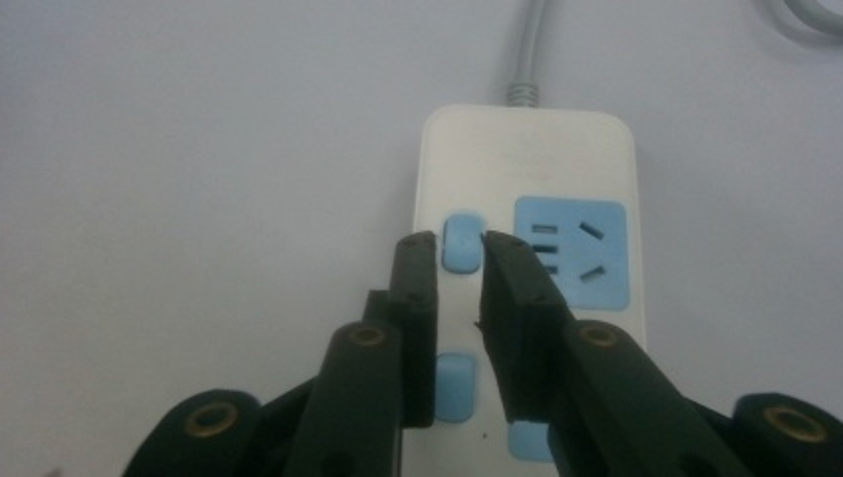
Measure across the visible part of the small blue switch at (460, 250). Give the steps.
Actual size ≈ 1.9 cm
Opposite edges: (459, 273), (464, 214)
Apparent size = √((464 − 459)² + (273 − 214)²) = 59 px
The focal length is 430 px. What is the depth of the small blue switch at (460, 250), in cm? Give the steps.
Distance from the camera = focal length × actual size / apparent size = 430 × 1.9 / 59 = 13.8 cm
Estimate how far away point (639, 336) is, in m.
0.12
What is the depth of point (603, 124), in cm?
14.4
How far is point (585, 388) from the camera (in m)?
0.06
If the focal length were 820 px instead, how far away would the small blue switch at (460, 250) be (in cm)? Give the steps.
Distance from the camera = focal length × actual size / apparent size = 820 × 1.9 / 59 = 26.4 cm
